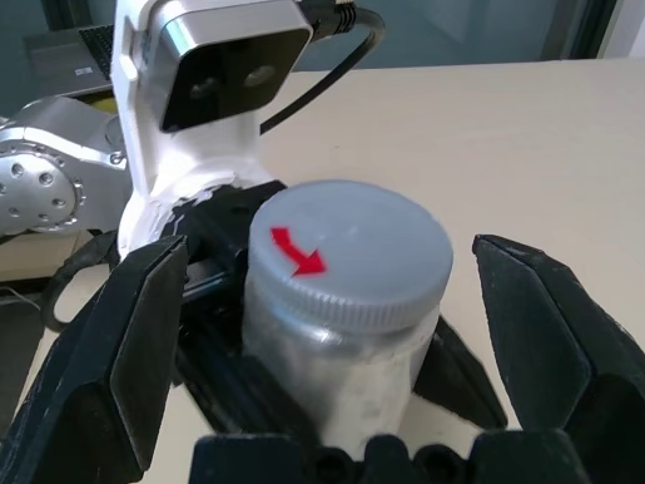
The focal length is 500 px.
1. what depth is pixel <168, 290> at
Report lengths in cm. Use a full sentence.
From where the picture was taken, pixel <168, 290> is about 10.6 cm away.
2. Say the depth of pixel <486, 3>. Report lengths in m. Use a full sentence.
Pixel <486, 3> is at a depth of 1.143 m.
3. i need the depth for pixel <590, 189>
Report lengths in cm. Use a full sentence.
The estimated depth of pixel <590, 189> from the camera is 42.7 cm.
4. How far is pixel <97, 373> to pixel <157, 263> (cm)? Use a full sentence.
The estimated distance from pixel <157, 263> to pixel <97, 373> is 3.3 cm.
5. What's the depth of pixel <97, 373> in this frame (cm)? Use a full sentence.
In this image, the depth of pixel <97, 373> is roughly 7.4 cm.
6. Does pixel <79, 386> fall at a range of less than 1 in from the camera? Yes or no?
No
